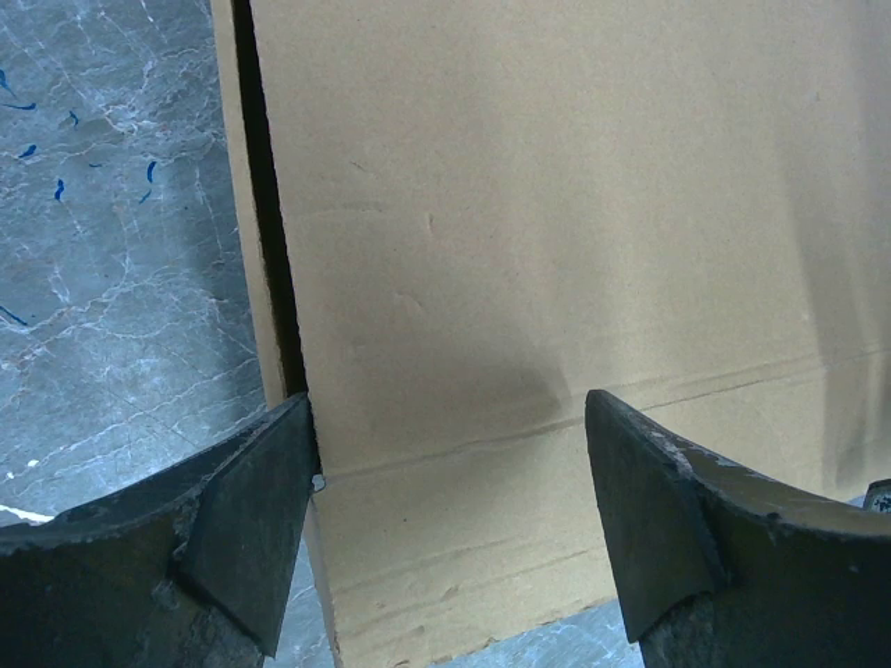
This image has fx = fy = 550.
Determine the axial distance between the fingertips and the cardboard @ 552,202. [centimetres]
5.0
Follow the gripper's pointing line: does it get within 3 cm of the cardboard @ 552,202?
No
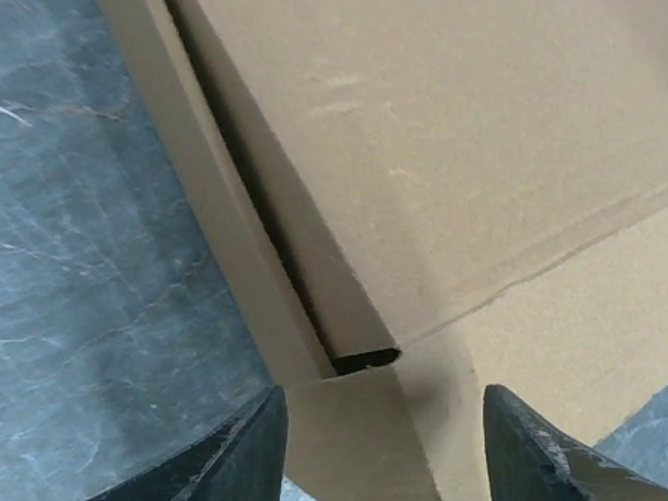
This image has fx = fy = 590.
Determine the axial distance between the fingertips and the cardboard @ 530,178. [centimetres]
6.8
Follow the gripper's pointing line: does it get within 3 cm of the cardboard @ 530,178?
No
